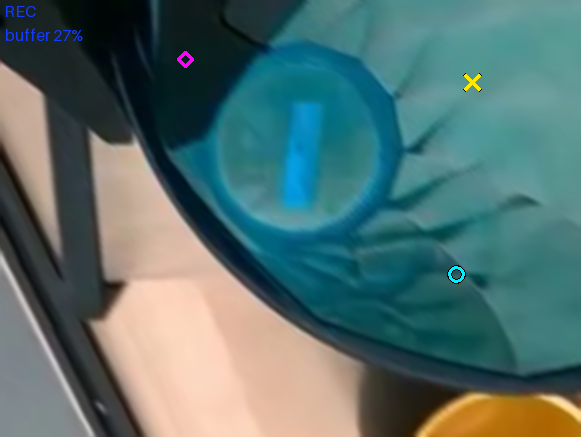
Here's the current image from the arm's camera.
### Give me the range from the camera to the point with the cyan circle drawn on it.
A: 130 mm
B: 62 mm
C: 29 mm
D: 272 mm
A

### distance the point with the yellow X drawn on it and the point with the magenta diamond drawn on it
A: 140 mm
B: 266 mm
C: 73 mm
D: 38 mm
C

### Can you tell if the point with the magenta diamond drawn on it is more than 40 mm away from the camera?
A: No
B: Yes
B

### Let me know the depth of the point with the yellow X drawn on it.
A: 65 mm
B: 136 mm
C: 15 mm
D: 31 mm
B

